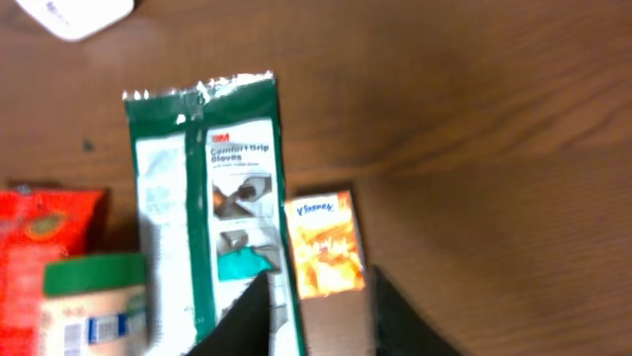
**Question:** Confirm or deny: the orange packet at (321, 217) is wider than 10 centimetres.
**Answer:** no

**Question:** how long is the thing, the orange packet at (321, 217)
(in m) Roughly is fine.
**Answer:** about 0.07 metres

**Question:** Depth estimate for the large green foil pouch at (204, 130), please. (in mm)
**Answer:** about 290 millimetres

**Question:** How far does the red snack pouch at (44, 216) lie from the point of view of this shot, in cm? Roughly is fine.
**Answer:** about 28 centimetres

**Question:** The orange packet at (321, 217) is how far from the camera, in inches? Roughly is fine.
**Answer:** about 10 inches

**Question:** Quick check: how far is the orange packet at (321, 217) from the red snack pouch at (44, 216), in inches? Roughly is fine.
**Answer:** about 10 inches

